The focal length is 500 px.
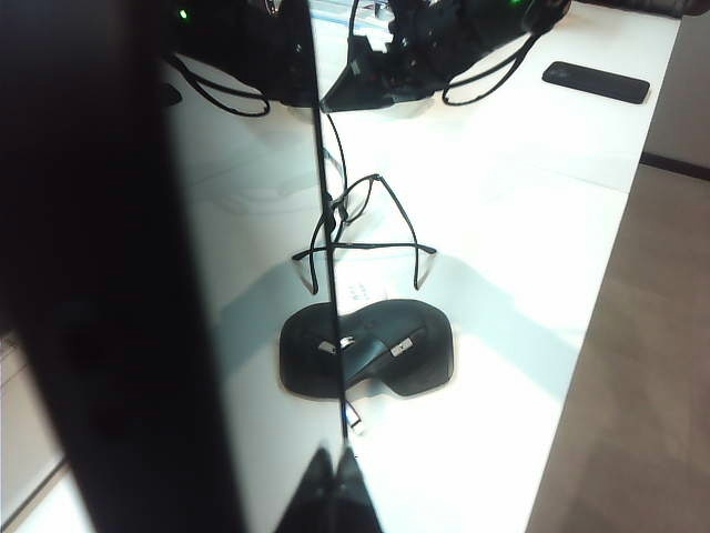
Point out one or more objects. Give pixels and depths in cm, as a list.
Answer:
- phone (597,82): 85.1 cm

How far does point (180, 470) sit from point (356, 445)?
0.119 meters

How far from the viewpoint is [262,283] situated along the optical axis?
46.7 centimetres

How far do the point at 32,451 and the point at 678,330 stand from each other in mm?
1547

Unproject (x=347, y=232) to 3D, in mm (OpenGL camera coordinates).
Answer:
(-18, 38, -534)

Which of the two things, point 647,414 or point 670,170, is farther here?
point 670,170

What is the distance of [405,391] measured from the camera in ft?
1.245

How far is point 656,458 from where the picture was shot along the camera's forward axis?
1133 millimetres

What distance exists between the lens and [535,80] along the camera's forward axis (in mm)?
864

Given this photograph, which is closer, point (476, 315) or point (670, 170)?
point (476, 315)

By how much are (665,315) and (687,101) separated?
94.8cm

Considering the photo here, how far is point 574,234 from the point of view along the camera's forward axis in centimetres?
54.6

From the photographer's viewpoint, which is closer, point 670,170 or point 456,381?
point 456,381

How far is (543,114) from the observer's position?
766 mm

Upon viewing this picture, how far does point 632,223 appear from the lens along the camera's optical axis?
178.3 cm

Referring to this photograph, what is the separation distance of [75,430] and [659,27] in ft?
4.388

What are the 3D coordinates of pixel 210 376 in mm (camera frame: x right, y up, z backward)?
(-119, -84, -391)

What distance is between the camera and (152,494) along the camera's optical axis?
324mm
